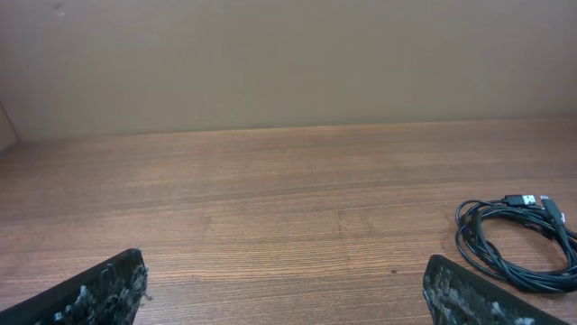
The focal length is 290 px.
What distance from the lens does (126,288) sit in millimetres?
84

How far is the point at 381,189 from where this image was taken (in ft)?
1.383

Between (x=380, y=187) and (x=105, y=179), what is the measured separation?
0.431 meters

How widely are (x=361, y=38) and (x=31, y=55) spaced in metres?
0.623

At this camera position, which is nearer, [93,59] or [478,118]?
[93,59]

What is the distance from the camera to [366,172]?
0.459 m

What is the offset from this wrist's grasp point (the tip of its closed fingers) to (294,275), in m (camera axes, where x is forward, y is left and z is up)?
(0.201, -0.007, -0.080)

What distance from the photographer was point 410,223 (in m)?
0.357

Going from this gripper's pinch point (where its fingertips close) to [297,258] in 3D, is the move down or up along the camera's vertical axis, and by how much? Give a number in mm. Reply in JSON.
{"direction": "down", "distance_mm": 69}

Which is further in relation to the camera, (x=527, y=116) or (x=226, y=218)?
(x=527, y=116)

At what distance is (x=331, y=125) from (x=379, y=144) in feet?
0.432

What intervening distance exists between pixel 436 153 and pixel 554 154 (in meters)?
0.195

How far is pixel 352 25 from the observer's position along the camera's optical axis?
1.774 ft

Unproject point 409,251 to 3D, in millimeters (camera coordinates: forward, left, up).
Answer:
(319, -133, -97)

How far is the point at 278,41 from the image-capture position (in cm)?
55.0

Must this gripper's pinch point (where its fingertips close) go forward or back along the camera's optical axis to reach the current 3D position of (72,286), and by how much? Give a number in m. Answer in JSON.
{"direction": "back", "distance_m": 0.029}

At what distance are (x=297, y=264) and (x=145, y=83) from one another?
1.580 feet

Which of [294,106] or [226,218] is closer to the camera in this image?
[226,218]

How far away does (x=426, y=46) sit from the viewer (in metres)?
0.563

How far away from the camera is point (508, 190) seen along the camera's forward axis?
40.8cm

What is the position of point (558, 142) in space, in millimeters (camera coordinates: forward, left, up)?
(530, -494, 39)

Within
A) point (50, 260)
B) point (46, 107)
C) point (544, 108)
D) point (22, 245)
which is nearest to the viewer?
point (50, 260)

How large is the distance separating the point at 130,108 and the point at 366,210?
515mm

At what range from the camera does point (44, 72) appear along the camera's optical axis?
1.841 ft

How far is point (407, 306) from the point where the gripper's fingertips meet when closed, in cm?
22.1

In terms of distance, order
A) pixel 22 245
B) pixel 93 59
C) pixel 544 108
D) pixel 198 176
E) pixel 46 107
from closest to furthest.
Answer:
pixel 22 245, pixel 198 176, pixel 93 59, pixel 46 107, pixel 544 108

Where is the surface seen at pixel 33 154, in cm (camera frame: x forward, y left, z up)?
(55.4, 48.9, 1.6)
